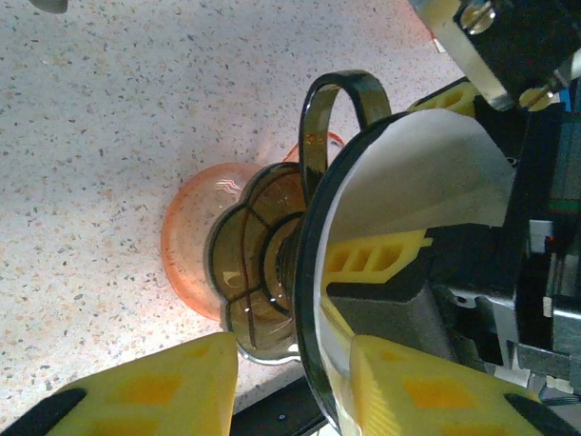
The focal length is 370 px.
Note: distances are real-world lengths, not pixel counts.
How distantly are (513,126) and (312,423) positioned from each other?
0.697ft

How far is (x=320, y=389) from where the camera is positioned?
9.3 centimetres

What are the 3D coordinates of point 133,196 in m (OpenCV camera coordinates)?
(-0.094, -0.013, 0.221)

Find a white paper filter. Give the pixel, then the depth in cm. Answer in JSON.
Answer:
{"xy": [412, 169], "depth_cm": 12.0}

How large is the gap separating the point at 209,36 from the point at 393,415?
257 mm

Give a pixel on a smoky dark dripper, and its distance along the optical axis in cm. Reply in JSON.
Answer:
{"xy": [260, 237], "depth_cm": 16.3}

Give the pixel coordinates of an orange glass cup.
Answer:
(188, 237)

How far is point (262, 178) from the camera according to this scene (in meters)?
0.160

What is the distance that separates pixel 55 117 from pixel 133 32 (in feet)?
0.231

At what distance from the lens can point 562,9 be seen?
68mm

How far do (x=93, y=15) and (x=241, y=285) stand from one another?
18.0 cm

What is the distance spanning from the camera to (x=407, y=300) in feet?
0.320

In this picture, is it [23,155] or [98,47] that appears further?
[98,47]

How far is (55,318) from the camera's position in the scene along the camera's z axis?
197 millimetres

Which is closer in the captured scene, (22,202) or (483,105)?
(483,105)

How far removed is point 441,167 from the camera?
12.5cm

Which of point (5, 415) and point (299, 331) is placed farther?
point (5, 415)

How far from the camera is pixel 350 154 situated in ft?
0.305

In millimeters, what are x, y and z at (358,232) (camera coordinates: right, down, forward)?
(25, 5, 136)

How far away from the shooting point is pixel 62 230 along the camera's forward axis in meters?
0.200
